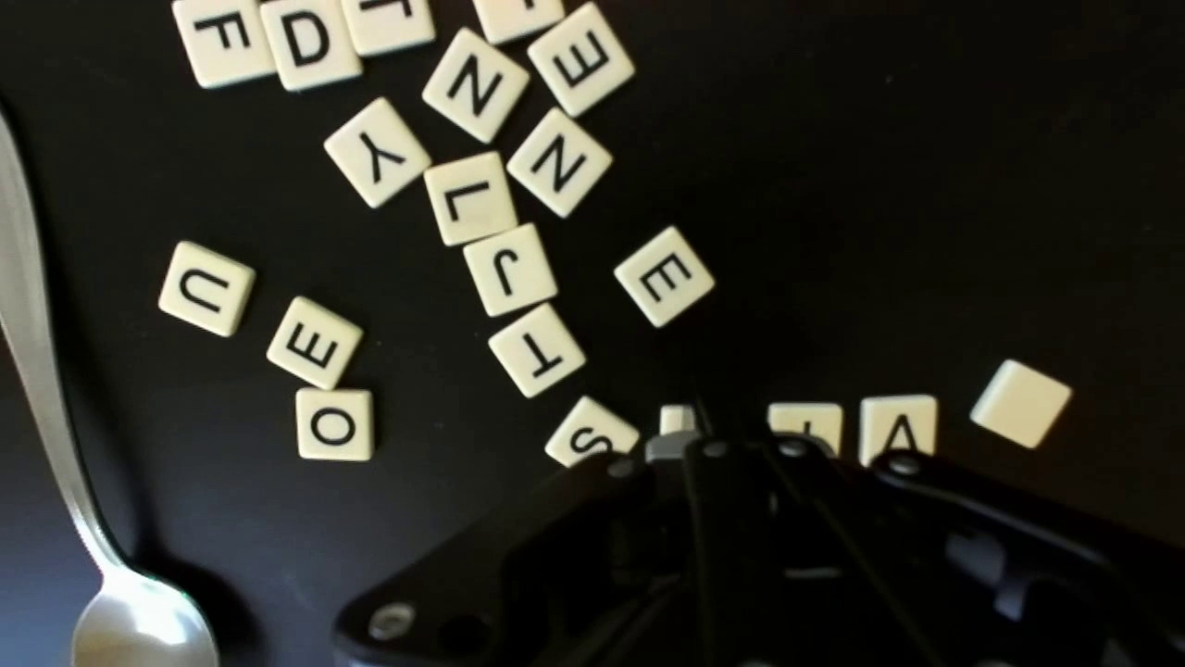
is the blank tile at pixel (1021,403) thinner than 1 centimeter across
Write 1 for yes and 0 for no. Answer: 0
